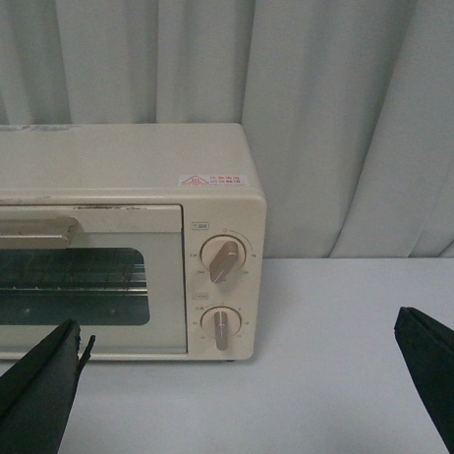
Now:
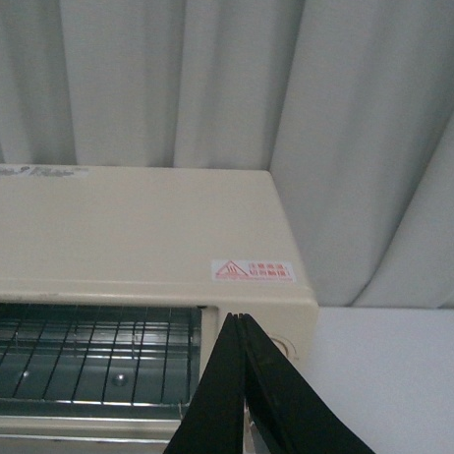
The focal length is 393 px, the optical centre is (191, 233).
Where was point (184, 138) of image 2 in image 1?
[163, 95]
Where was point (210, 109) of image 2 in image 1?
[184, 67]
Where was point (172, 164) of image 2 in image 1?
[155, 121]
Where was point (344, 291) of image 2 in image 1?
[319, 241]
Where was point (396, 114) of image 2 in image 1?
[348, 66]
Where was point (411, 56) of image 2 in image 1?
[355, 13]
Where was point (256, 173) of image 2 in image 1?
[228, 124]
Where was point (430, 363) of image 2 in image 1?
[398, 298]
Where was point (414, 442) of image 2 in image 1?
[376, 357]
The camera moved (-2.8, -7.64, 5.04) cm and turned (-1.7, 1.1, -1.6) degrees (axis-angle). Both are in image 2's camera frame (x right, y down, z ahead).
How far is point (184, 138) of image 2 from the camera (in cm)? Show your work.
Match in image 1: (163, 95)
Lens distortion: small
Corrected for the turn = (163, 95) rotated by (1.7, -1.1, 1.6) degrees = (159, 81)
Shift in y = 81 - 138 = -57 px
Pixels from centre = 81 - 233 = -152 px
Depth = (focal length · move down - pixels from centre · move ahead) / shift = (393 · (-7.64) - (-152) · 5.04) / (-57) = (-3002.52 - (-766.08)) / (-57) = -2236.44 / (-57) = 39.2 cm
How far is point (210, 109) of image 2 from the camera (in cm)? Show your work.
Match in image 1: (184, 67)
Lens distortion: small
Corrected for the turn = (184, 67) rotated by (1.7, -1.1, 1.6) degrees = (181, 53)
Shift in y = 53 - 109 = -56 px
Pixels from centre = 53 - 233 = -180 px
Depth = (focal length · move down - pixels from centre · move ahead) / shift = (393 · (-7.64) - (-180) · 5.04) / (-56) = (-3002.52 - (-907.2)) / (-56) = -2095.32 / (-56) = 37.4 cm
